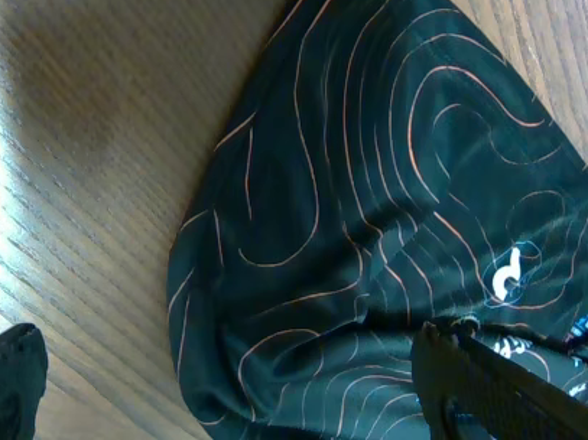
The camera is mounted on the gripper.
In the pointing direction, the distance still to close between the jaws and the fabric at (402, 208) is 4.6 inches.
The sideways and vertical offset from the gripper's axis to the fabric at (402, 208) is 3.1 inches right and 1.3 inches down.
